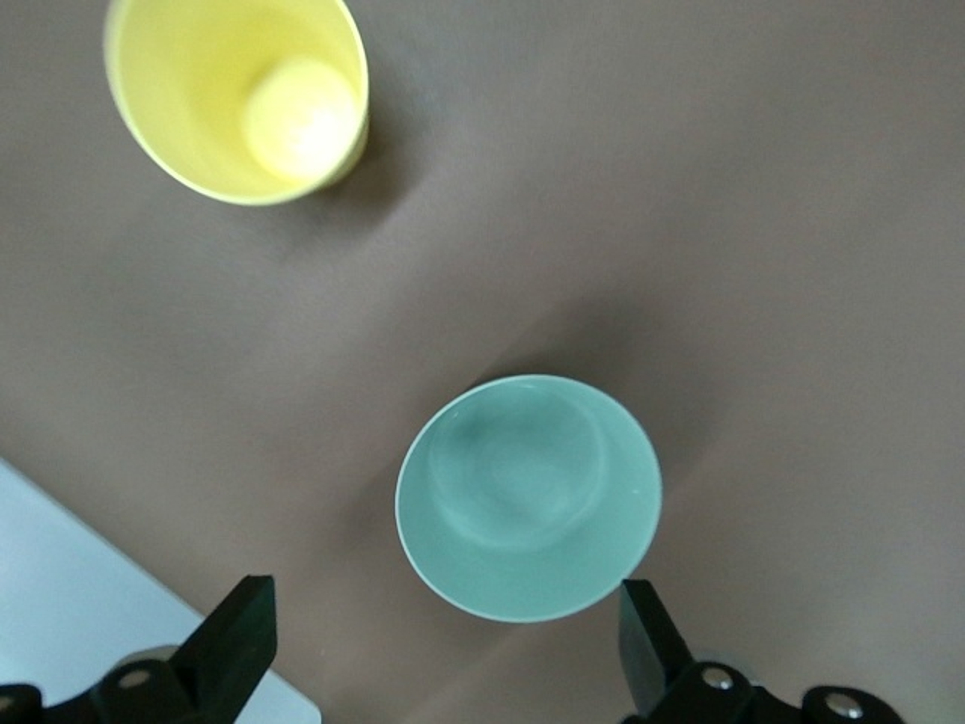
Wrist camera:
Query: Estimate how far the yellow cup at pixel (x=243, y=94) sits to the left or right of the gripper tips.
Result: Left by 9.1 cm.
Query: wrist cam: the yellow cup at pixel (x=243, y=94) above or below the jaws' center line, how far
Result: Up by 16.9 cm.
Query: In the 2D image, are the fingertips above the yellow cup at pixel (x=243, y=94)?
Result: No.
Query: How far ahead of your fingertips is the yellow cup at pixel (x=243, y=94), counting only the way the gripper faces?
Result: Approx. 9.2 cm.
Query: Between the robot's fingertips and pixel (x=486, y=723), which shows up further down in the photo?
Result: Pixel (x=486, y=723).
